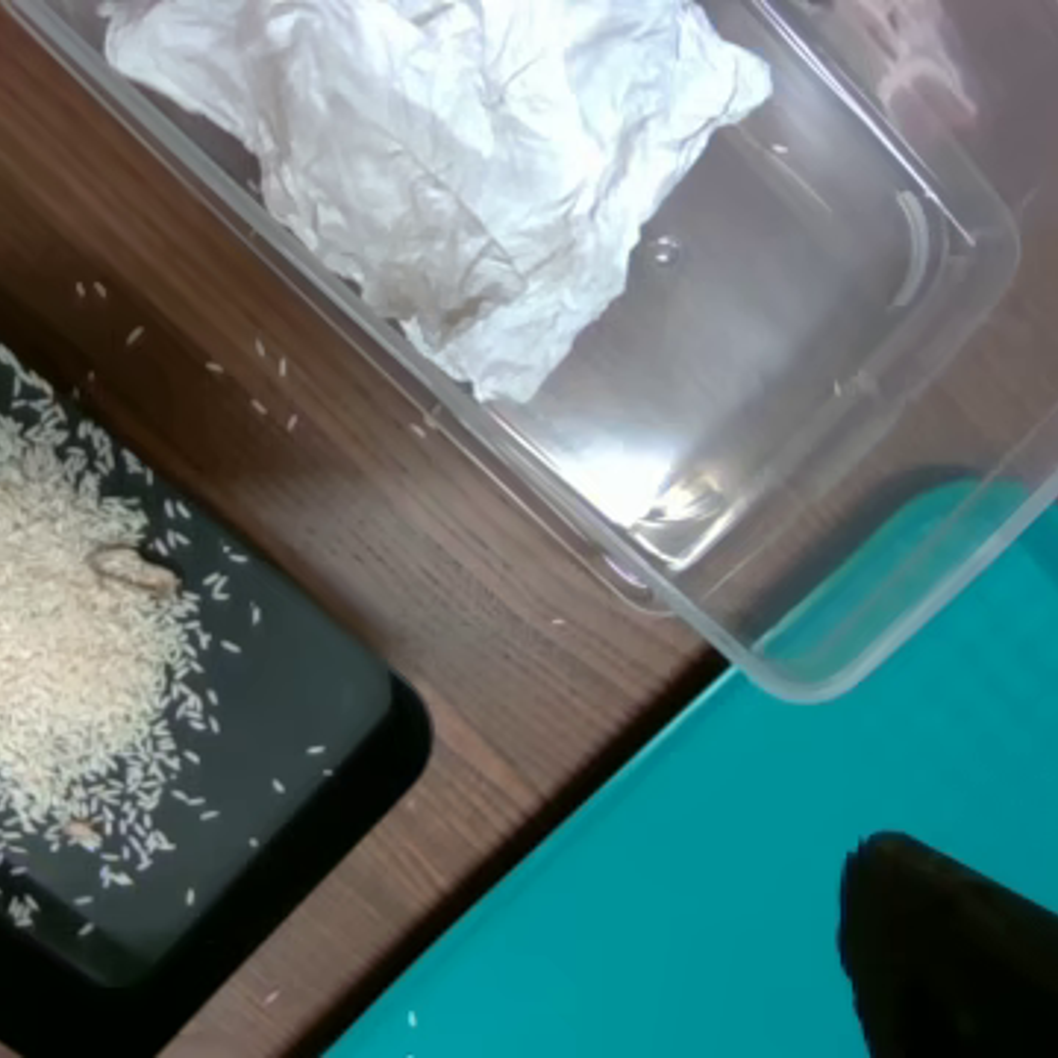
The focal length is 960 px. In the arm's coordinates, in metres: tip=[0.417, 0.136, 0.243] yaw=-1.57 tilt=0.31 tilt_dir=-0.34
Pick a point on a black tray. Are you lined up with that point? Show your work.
Black tray: pixel (72, 988)
Going straight down, the gripper lands at: (314, 510)
Offset right in the picture ≈ -0.092 m
Offset up in the picture ≈ -0.187 m
Picture right, in the arm's axes = (cos(yaw), sin(yaw)) = (cos(-1.57), sin(-1.57)) = (0.001, -1.000)
Picture up, in the arm's axes = (-sin(yaw), cos(yaw)) = (1.000, 0.001)
Move = offset right × picture right + offset up × picture up = -0.092 × (0.001, -1.000) + (-0.187) × (1.000, 0.001) = (-0.187, 0.092) m
New position = tip + move = (0.417, 0.136) + (-0.187, 0.092) = (0.230, 0.228) m
Length of the move = √((-0.187)² + 0.092²) = 0.208 m
Lined up (within 0.02 m)? 0.208 ≥ 0.02, so no
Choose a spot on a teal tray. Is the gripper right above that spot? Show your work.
Teal tray: pixel (1038, 745)
Going straight down, the gripper lands at: (314, 510)
Offset right in the picture ≈ 0.288 m
Offset up in the picture ≈ -0.094 m
Picture right, in the arm's axes = (cos(yaw), sin(yaw)) = (cos(-1.57), sin(-1.57)) = (0.001, -1.000)
Picture up, in the arm's axes = (-sin(yaw), cos(yaw)) = (1.000, 0.001)
Move = offset right × picture right + offset up × picture up = 0.288 × (0.001, -1.000) + (-0.094) × (1.000, 0.001) = (-0.094, -0.288) m
New position = tip + move = (0.417, 0.136) + (-0.094, -0.288) = (0.323, -0.152) m
Length of the move = √((-0.094)² + (-0.288)²) = 0.303 m
Lined up (within 0.02 m)? 0.303 ≥ 0.02, so no
